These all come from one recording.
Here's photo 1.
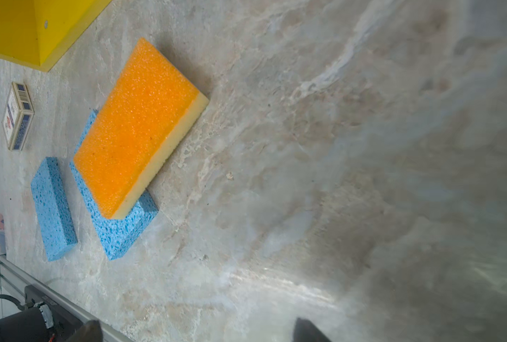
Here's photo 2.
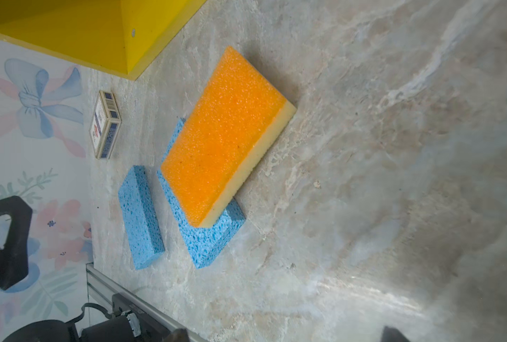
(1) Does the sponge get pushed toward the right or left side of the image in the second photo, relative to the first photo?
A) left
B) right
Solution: B
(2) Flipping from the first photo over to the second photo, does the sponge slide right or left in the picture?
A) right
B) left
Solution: A
